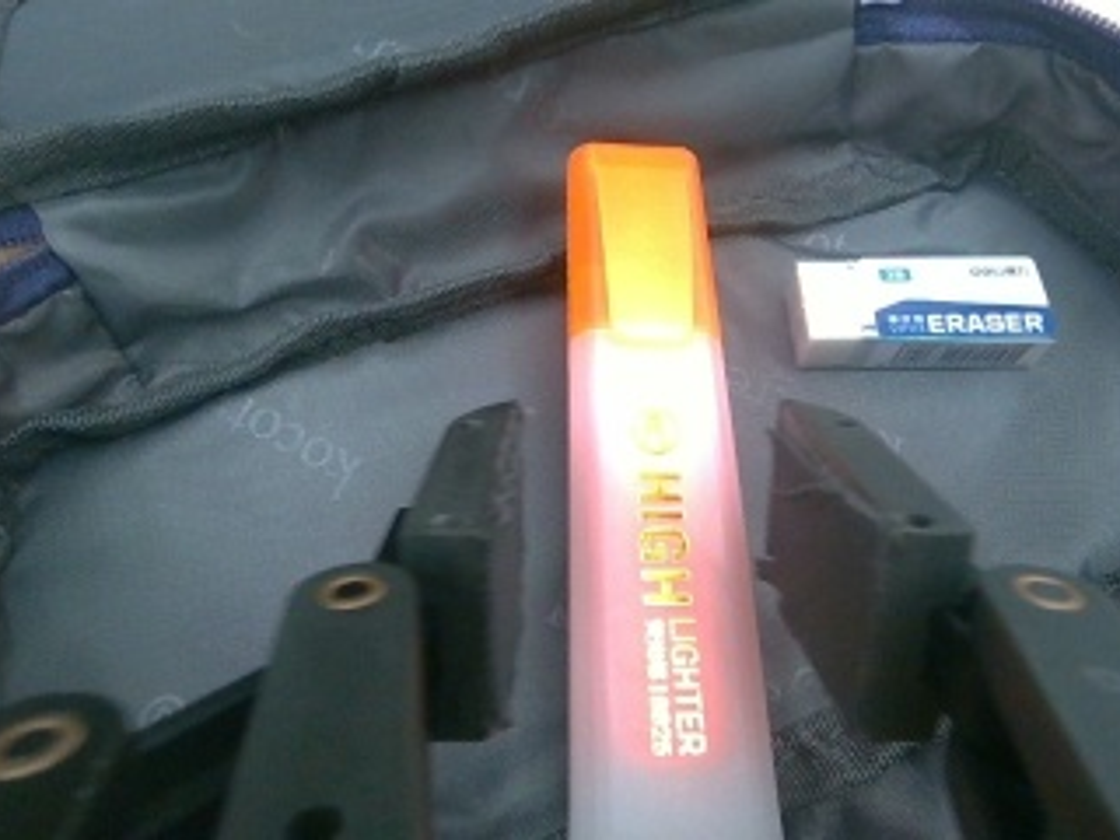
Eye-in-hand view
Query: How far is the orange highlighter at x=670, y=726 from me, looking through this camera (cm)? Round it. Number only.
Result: 9
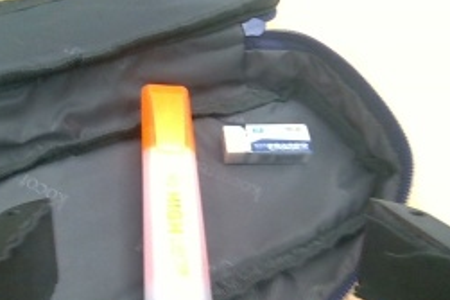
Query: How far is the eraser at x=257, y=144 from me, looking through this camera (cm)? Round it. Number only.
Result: 19
